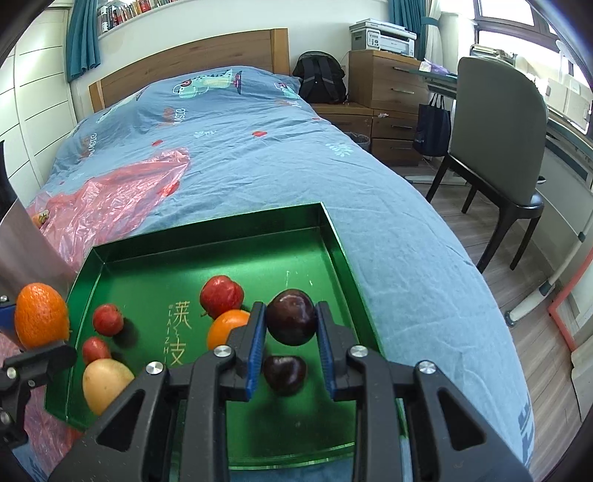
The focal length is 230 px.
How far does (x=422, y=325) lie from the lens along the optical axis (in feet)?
0.490

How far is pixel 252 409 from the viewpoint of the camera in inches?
4.95

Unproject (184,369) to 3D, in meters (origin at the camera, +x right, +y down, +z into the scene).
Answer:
(-0.039, 0.045, 0.071)

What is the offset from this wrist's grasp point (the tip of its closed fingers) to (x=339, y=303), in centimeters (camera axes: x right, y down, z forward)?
(4.0, 0.8, 5.1)

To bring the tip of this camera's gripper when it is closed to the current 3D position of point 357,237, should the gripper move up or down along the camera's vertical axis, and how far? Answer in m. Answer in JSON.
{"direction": "up", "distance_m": 0.049}

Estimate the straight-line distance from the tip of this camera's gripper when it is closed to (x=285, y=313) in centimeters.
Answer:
2.8

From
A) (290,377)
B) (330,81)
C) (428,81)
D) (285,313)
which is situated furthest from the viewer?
(330,81)

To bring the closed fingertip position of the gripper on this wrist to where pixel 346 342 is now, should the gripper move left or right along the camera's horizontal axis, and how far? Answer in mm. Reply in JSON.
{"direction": "right", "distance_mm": 22}

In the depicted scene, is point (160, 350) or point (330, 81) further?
point (330, 81)

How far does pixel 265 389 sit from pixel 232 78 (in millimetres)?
1275

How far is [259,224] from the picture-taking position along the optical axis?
23.5 cm

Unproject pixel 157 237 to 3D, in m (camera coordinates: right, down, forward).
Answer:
(-0.147, -0.013, 0.224)

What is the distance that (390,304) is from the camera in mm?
169

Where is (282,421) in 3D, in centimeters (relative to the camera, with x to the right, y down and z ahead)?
(-0.5, 11.4, 11.9)

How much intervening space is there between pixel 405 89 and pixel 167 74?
62.68 inches

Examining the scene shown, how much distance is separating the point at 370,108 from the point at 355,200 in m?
1.296

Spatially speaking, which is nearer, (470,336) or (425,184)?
(470,336)

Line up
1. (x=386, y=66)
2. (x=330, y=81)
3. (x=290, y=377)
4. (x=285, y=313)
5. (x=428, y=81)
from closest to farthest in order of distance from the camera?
(x=285, y=313)
(x=290, y=377)
(x=428, y=81)
(x=386, y=66)
(x=330, y=81)

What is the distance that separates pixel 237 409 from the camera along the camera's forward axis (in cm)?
12.5

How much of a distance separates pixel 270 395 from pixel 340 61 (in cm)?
185.3

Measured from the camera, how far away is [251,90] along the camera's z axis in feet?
3.047

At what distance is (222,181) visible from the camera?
0.340 metres

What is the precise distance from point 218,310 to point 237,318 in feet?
0.093

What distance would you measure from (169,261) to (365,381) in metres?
0.229

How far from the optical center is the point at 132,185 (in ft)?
1.213

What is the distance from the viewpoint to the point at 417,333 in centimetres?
14.6

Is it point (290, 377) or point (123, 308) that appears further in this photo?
point (123, 308)
